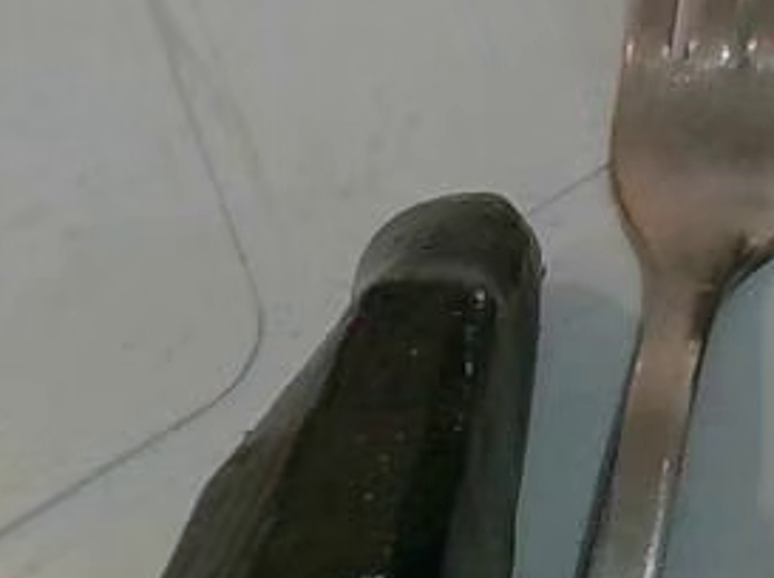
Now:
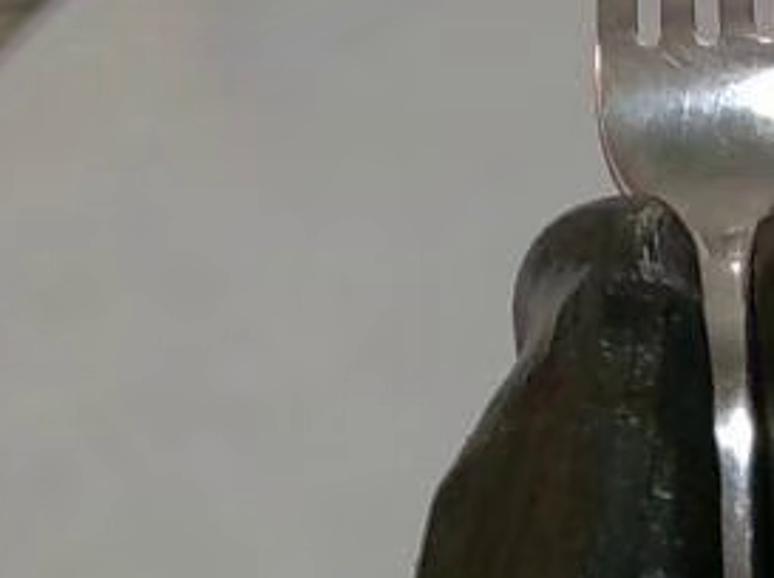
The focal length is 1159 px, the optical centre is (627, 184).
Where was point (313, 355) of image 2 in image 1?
out of view
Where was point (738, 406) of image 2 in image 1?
moved
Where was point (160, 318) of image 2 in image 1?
out of view
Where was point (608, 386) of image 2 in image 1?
on the gripper
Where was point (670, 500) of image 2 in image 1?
on the gripper
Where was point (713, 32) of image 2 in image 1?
moved
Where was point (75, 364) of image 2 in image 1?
out of view
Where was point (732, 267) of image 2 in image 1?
moved
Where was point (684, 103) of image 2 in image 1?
moved
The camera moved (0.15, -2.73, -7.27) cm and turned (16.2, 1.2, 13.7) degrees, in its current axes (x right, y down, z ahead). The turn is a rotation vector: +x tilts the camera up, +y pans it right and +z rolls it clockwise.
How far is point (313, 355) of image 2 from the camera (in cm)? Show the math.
Match in image 1: out of view, so can't triangulate
Depth by eye ≈ 24.3 cm
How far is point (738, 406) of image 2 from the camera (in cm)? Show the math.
Match in image 1: it moved, so can't triangulate
Depth by eye ≈ 8.3 cm
